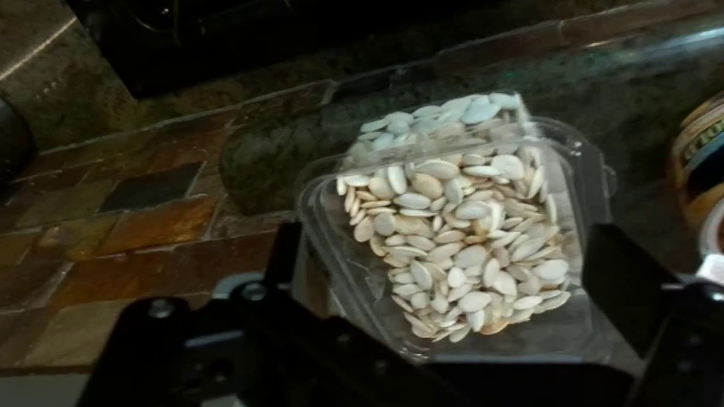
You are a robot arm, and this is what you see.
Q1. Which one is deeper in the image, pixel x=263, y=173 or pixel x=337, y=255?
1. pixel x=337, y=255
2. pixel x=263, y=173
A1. 2

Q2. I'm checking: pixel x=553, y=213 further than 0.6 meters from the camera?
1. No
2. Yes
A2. 1

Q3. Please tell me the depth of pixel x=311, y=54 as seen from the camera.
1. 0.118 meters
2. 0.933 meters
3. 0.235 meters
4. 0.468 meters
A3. 4

